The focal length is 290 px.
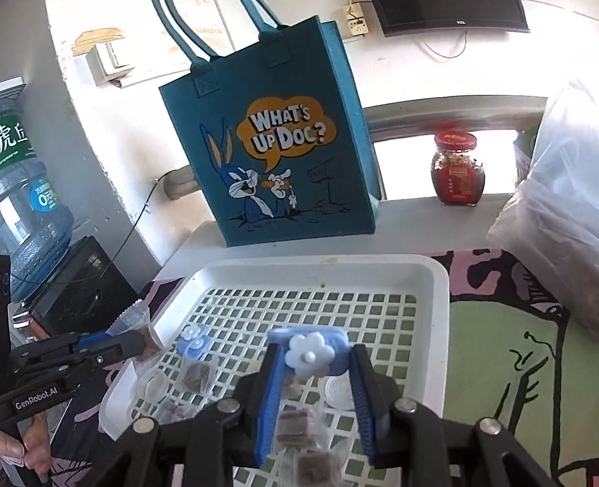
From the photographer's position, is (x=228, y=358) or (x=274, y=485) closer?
(x=274, y=485)

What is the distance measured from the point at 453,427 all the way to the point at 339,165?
12.97 inches

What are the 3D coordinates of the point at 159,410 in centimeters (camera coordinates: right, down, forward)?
(-14.4, 16.0, 22.3)

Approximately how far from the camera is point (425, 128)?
369mm

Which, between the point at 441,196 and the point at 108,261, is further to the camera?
the point at 108,261

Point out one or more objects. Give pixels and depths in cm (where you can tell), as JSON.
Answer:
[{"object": "white flower", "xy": [307, 352], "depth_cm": 11.5}, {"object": "black box", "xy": [84, 290], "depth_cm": 43.1}, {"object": "large plastic bag", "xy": [598, 225]}, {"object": "red-lidded jar", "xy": [457, 169], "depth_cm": 33.4}, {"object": "patterned cloth", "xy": [506, 336], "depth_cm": 18.3}, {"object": "tray", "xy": [436, 317], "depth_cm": 19.0}]

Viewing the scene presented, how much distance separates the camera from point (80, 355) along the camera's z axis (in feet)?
0.41

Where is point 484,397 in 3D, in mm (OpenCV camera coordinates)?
(135, 108, 152)

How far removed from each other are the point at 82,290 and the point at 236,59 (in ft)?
1.57

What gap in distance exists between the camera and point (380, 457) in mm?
57

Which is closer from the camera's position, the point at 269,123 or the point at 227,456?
the point at 227,456

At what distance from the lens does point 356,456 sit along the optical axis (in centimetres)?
14.6

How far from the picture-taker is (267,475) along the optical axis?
0.15 meters

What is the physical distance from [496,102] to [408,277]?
32.1 cm

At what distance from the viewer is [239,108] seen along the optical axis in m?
0.36

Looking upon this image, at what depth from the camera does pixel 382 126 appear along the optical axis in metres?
0.39

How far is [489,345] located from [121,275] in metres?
0.64

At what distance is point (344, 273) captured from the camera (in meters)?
0.28
